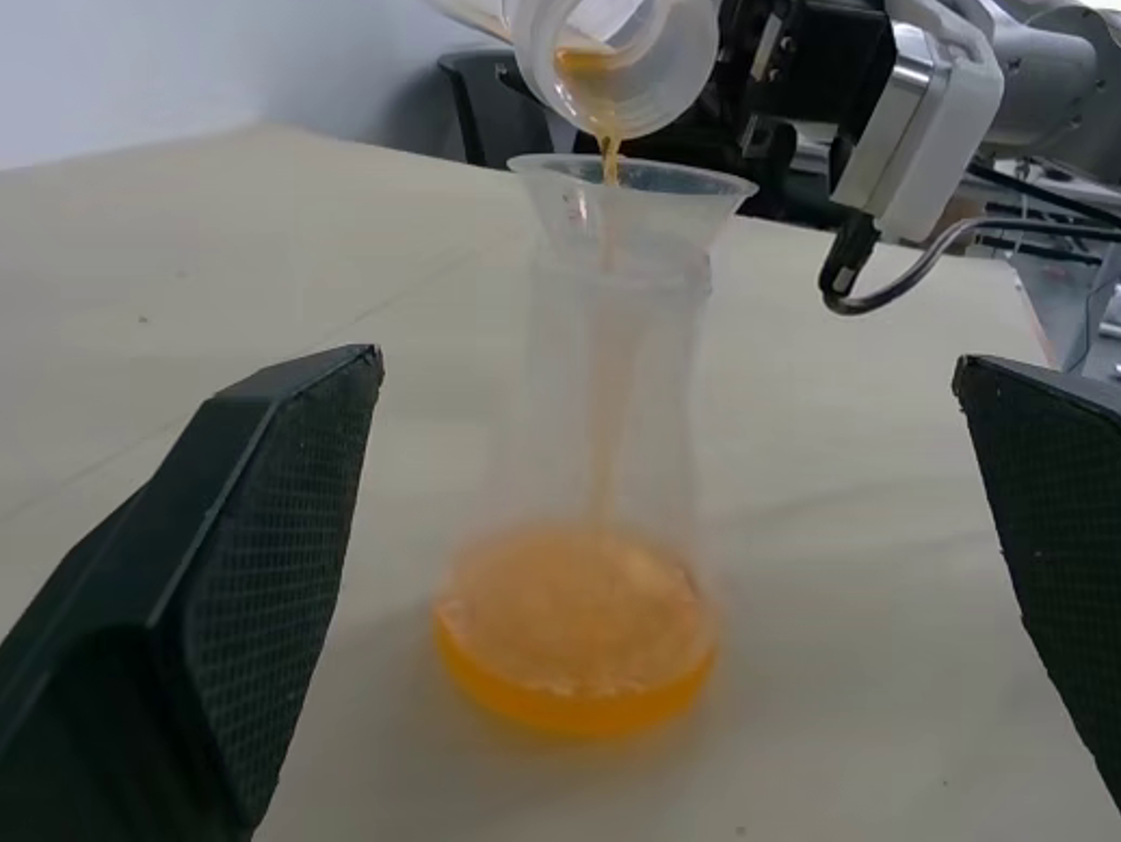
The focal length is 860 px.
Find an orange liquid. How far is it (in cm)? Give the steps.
Location: (578, 630)
Opposite edges: (436, 628), (713, 628)
Size in pixels = 713 − 436 = 277 px
Actual size ≈ 8.6 cm
Depth = focal length × actual size / size in pixels = 860 × 8.6 / 277 = 26.7 cm
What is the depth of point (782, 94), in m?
0.240
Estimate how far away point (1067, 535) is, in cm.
7.8
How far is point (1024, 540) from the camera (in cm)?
8.6
